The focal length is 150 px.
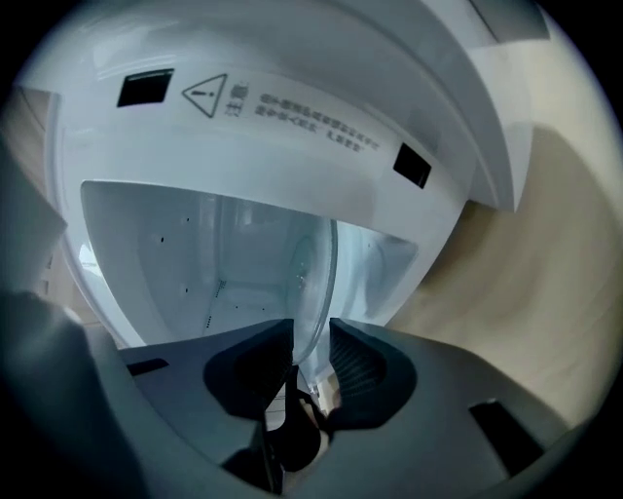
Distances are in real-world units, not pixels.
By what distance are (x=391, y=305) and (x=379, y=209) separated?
0.093 meters

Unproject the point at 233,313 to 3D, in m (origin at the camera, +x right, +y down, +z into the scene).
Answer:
(-0.169, 0.142, 0.287)

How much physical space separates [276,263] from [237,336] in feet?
0.953

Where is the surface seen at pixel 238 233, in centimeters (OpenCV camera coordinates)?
(-15.3, -3.2, 29.3)

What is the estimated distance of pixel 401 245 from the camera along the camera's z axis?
11.1 cm

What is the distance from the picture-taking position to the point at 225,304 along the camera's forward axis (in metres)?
0.294

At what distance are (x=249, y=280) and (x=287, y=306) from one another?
119 millimetres

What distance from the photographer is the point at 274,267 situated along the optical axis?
358 mm

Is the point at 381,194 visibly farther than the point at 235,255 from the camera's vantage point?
No

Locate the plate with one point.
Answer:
[319, 279]

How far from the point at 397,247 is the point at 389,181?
0.211 feet

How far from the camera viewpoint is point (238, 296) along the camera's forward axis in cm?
32.9

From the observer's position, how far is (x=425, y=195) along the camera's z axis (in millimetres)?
77

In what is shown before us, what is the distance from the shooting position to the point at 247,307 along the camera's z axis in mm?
318

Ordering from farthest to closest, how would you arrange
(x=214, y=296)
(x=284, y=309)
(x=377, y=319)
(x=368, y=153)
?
1. (x=284, y=309)
2. (x=214, y=296)
3. (x=377, y=319)
4. (x=368, y=153)

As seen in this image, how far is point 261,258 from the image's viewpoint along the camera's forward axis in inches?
13.37

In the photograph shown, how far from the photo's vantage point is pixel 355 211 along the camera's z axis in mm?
77

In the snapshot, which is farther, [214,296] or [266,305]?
[266,305]
